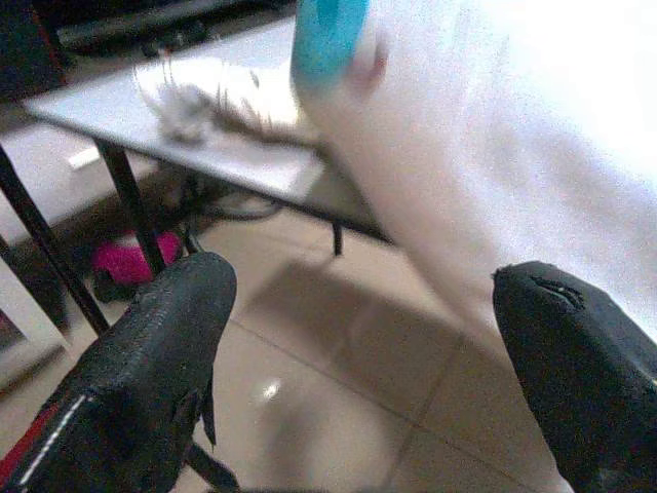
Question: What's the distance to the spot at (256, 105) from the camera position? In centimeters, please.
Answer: Its depth is about 39.5 cm.

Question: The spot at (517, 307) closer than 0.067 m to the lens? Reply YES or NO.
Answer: NO.

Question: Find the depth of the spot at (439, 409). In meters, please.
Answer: I'd estimate 0.885 m.

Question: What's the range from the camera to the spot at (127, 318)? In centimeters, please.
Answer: Approximately 6.9 cm.

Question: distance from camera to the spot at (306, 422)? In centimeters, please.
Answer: Depth: 88.3 cm.

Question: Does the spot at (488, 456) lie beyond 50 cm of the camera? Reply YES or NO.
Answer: YES.

